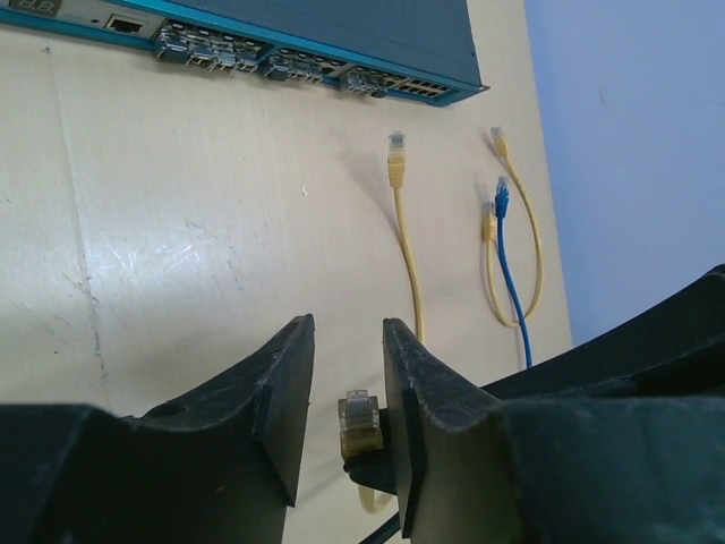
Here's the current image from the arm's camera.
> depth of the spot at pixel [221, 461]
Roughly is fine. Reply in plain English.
Along the camera's viewing axis, the spot at pixel [221, 461] is 6 cm out.
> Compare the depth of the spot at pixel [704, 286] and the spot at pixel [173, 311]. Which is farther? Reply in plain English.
Of the spot at pixel [704, 286] and the spot at pixel [173, 311], the one sitting further away is the spot at pixel [173, 311].
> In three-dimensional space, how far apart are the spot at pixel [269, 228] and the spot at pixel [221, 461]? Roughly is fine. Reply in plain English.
The actual distance between the spot at pixel [269, 228] and the spot at pixel [221, 461] is close to 22 cm.
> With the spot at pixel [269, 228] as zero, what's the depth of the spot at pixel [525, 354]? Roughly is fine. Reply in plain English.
Compared with the spot at pixel [269, 228], the spot at pixel [525, 354] is farther from the lens by 24 cm.
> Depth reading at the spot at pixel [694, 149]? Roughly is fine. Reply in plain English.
The camera sees the spot at pixel [694, 149] at a depth of 54 cm.
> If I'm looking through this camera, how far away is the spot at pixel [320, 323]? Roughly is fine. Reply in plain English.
The estimated depth of the spot at pixel [320, 323] from the camera is 30 cm.
